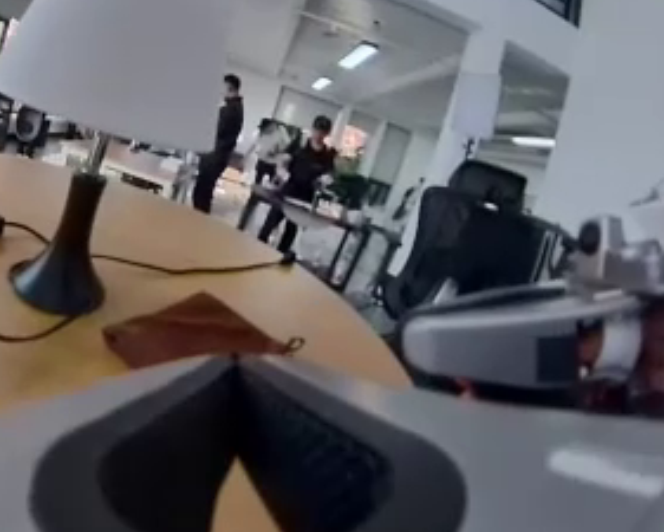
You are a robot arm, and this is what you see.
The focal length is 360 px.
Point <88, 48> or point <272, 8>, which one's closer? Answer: point <88, 48>
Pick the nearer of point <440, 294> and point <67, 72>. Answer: point <67, 72>
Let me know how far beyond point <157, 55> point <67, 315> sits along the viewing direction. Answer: approximately 9 centimetres
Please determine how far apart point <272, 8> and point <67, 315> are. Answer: approximately 406 centimetres
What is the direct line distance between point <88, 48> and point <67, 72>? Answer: approximately 2 centimetres
